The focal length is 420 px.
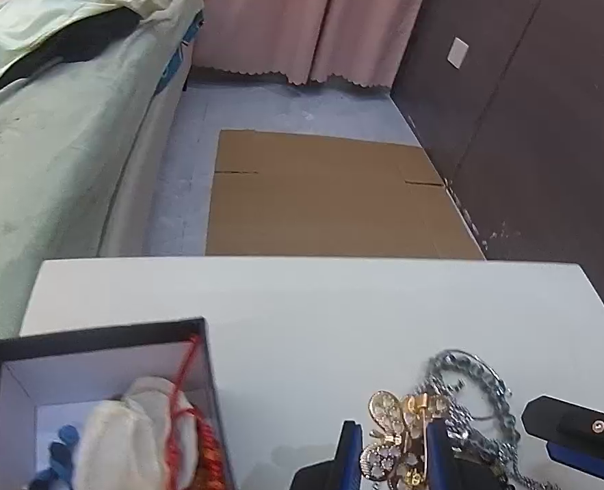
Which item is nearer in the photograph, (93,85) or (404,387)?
(404,387)

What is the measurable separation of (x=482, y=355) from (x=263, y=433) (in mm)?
150

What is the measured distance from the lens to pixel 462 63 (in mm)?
1178

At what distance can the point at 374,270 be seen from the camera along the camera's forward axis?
29.1 centimetres

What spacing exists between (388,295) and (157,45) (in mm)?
707

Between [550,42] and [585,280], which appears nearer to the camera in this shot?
[585,280]

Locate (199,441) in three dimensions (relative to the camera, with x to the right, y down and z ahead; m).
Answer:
(-0.048, 0.082, 0.165)

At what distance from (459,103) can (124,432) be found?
4.226ft

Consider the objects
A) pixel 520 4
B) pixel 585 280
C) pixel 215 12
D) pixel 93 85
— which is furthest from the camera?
pixel 215 12

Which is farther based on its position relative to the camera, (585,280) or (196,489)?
(585,280)

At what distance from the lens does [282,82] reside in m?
1.683

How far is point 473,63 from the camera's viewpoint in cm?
111.4

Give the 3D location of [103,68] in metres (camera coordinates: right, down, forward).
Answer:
(-0.303, -0.269, 0.537)

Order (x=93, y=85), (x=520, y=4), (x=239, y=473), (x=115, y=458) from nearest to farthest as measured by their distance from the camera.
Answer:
1. (x=115, y=458)
2. (x=239, y=473)
3. (x=93, y=85)
4. (x=520, y=4)

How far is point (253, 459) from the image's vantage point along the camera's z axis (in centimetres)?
18.5

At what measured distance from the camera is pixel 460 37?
3.906 ft

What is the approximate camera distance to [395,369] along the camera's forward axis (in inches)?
9.21

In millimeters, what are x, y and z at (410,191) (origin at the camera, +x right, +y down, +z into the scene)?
(312, -164, 1209)

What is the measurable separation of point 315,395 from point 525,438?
130mm

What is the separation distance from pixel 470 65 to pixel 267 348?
1.206m

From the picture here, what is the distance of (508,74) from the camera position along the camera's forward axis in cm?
95.5

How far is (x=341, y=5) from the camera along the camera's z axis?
1.361 m

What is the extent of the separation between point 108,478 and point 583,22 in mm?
1052
